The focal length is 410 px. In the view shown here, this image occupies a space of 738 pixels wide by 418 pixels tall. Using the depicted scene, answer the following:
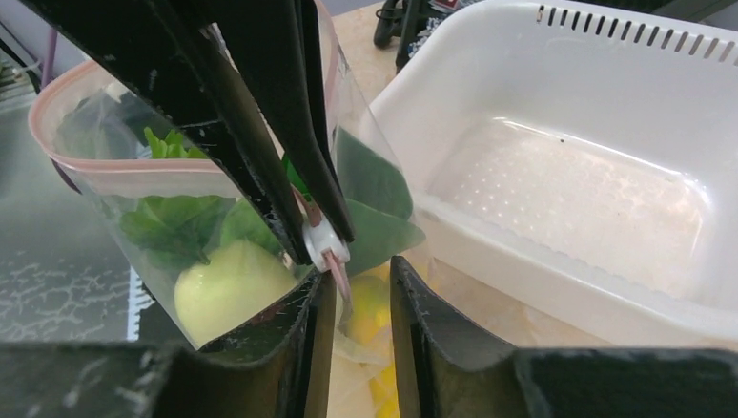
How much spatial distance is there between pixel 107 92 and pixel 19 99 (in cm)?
74.0

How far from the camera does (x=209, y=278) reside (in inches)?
7.84

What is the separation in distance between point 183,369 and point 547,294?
34.9cm

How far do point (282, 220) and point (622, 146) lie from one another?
480 millimetres

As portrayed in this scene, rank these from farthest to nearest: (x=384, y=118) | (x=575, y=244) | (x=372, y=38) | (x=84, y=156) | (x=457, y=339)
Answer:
(x=372, y=38), (x=575, y=244), (x=384, y=118), (x=84, y=156), (x=457, y=339)

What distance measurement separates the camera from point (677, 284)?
0.383m

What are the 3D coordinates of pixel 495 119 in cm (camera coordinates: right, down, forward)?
(16.2, -11.4, 52.5)

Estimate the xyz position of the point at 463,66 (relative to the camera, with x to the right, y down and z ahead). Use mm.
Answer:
(106, -159, 458)

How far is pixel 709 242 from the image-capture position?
400 mm

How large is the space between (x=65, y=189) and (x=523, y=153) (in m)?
0.617

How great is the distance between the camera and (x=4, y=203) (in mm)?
576

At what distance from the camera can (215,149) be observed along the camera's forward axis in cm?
9.1

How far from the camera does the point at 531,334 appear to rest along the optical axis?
0.380 metres

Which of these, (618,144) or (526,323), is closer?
(526,323)

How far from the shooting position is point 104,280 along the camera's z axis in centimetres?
47.9

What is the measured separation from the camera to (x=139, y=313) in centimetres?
44.7

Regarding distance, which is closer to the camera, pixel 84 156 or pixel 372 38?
pixel 84 156

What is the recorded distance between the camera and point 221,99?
0.083 metres

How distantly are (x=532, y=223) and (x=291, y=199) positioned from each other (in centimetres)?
38.5

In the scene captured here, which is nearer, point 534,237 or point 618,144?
point 534,237

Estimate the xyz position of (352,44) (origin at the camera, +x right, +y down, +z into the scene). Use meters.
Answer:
(-0.027, -0.269, 0.673)

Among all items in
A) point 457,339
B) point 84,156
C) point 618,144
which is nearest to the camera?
point 457,339

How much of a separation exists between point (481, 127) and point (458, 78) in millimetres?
86
